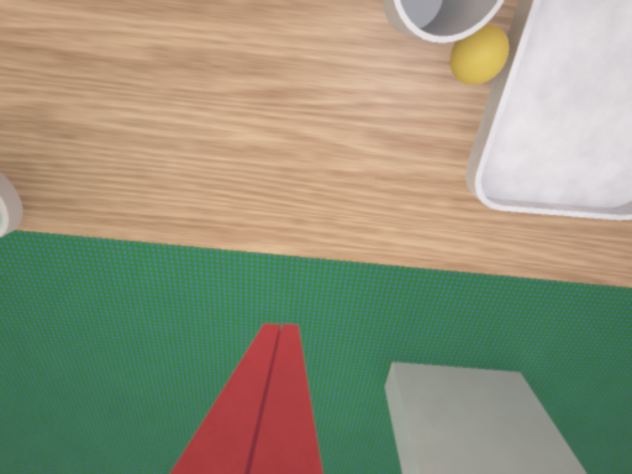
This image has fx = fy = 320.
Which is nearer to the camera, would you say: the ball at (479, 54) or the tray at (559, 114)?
The ball.
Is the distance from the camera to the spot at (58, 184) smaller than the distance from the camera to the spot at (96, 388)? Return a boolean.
True
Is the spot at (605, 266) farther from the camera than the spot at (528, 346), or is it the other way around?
The spot at (528, 346).
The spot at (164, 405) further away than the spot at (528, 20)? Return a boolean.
True
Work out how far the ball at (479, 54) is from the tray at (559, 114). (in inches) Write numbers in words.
Four inches.
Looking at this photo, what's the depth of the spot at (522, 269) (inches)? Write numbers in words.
Fourteen inches.
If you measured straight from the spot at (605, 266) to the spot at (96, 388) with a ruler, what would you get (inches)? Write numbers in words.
Eighty-one inches.
